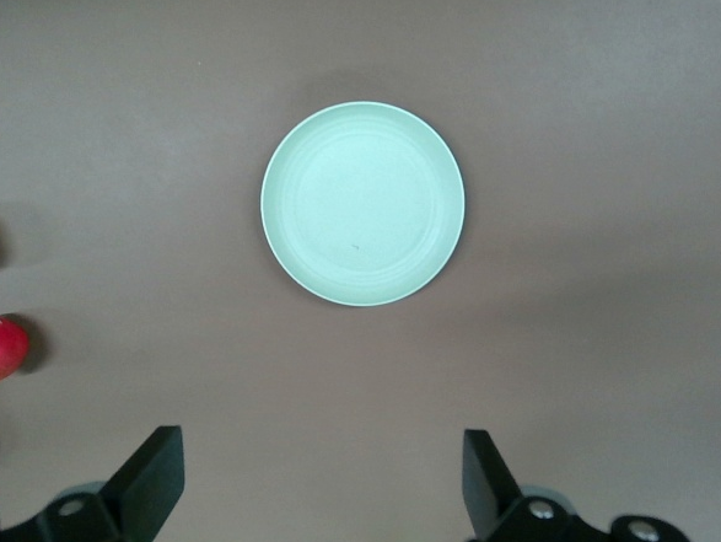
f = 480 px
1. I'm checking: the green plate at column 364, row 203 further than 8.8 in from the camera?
Yes.
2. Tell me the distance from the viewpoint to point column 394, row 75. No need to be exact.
Roughly 0.52 m.
